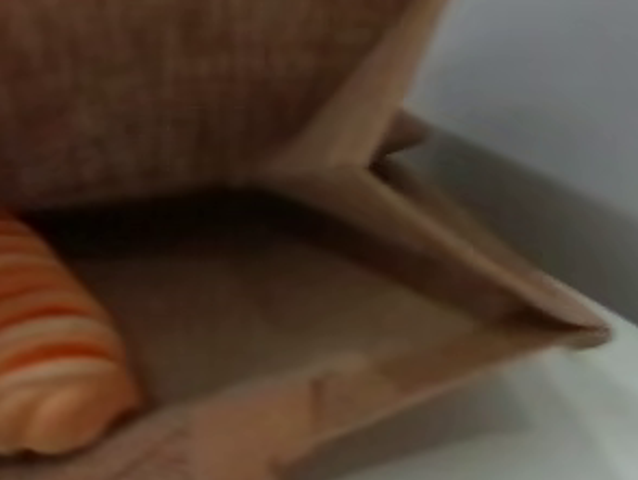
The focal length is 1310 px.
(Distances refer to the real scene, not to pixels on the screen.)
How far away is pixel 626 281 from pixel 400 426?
0.569ft

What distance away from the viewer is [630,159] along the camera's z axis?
0.560 m

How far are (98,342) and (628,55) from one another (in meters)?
0.252

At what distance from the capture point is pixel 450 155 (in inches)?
26.14

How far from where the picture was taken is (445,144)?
2.181 feet

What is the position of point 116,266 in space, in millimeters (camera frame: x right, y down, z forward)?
(-84, 11, 543)

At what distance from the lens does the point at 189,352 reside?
0.477 meters

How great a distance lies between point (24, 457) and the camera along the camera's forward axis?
0.419 m

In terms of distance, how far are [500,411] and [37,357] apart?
16.2cm

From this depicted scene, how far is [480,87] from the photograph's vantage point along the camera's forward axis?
0.622m

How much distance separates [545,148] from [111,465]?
280 millimetres

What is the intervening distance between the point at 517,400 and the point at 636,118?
5.79 inches

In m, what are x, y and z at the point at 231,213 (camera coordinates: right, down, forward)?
(-0.039, -0.012, 0.582)

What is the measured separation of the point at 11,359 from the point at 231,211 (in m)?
0.189

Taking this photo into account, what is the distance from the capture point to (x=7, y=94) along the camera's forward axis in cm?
45.2

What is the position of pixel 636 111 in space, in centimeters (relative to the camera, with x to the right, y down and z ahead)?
(12.9, -5.2, 54.8)

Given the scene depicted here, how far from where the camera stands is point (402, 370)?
442 millimetres

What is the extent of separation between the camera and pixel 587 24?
553 mm
